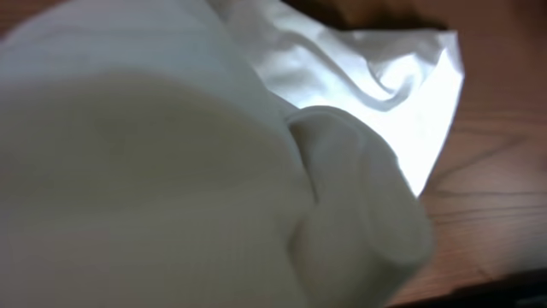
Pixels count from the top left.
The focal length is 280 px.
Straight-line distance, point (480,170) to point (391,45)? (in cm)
16.7 cm
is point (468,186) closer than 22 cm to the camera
nope
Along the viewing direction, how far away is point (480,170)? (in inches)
10.7 in
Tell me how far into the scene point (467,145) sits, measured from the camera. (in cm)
25.7 cm
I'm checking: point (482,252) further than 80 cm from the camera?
nope
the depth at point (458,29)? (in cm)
21.2 cm
